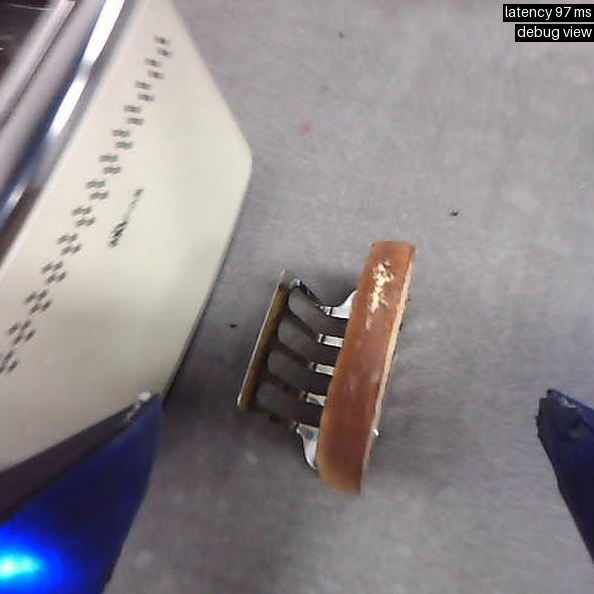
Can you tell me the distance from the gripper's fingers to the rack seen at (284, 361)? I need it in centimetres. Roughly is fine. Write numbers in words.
Twenty-three centimetres.
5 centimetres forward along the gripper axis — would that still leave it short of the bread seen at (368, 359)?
Yes.
